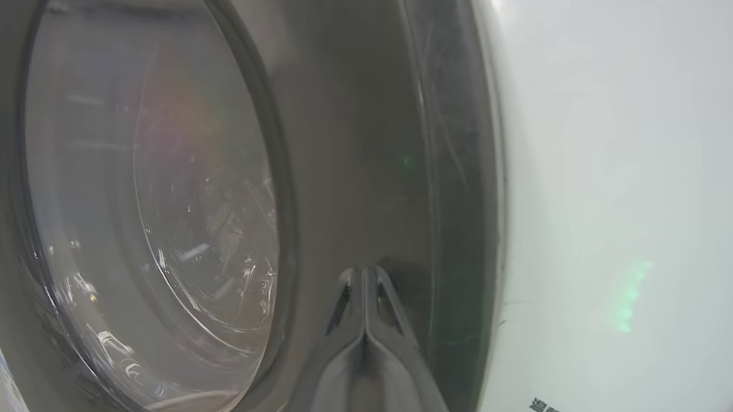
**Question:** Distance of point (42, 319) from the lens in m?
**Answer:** It's roughly 0.281 meters from the lens.

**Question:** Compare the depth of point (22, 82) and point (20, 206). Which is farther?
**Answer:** The farther one is point (20, 206).

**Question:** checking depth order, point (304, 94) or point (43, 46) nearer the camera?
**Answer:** Point (304, 94), by the look of it.

